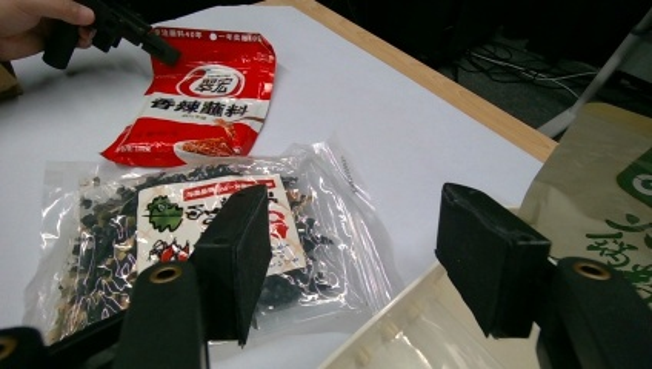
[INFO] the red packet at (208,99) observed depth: 15.9 inches.
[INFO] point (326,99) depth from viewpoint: 16.6 inches.
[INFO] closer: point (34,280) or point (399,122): Point (34,280).
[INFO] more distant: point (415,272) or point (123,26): Point (123,26).
